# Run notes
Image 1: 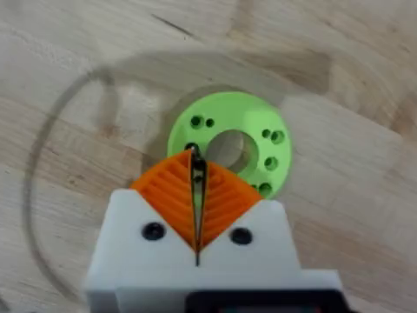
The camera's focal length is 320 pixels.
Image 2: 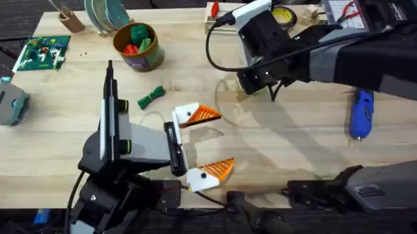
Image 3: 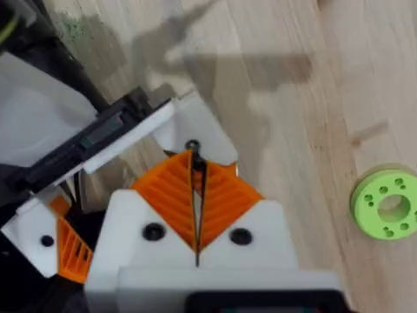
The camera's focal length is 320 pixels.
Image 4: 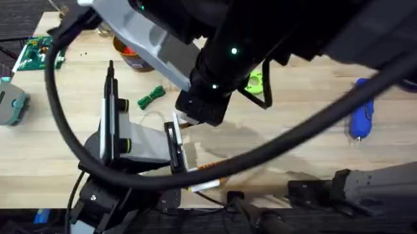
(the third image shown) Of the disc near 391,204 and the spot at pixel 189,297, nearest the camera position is the spot at pixel 189,297.
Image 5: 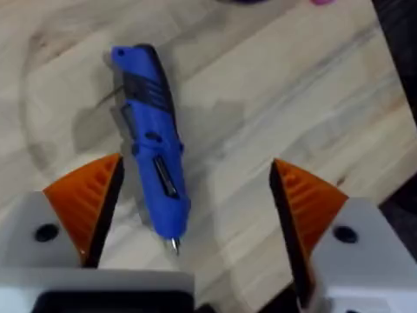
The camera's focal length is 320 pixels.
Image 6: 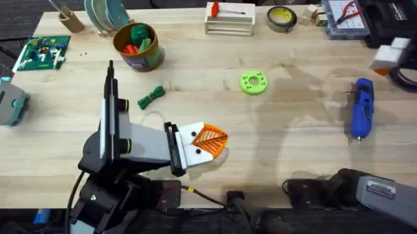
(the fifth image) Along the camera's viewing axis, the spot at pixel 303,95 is 0.41 m out.
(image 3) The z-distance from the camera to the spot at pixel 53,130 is 0.17 m.
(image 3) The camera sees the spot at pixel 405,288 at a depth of 0.45 m.
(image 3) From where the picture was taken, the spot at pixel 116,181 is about 0.41 m away.
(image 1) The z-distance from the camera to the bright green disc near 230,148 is 0.23 m.
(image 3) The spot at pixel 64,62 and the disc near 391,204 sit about 0.41 m from each other.
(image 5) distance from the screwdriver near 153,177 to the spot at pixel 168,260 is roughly 0.13 m
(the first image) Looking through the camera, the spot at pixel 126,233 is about 0.14 m away.
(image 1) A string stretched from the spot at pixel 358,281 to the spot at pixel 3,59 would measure 0.32 m.
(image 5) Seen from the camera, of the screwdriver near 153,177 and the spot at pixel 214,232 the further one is the spot at pixel 214,232.
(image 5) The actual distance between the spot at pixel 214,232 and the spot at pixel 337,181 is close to 0.19 m.
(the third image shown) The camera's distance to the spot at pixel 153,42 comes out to 0.36 m.
